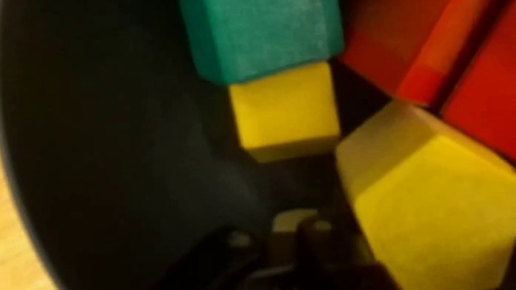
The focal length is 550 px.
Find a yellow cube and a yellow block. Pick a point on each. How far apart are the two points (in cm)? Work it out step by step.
Yellow cube: at (283, 102), depth ≈ 14.4 cm
Yellow block: at (439, 195), depth ≈ 12.1 cm
Offset in the image plane ≈ 4.2 cm
Depth offset = 14.4 - 12.1 = 2.3 cm
Total distance = √(offset in the image plane² + depth offset²) = √(4.2² + 2.3²) = 4.8 cm
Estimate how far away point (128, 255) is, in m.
0.14
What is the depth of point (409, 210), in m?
0.12
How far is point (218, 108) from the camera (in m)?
0.16
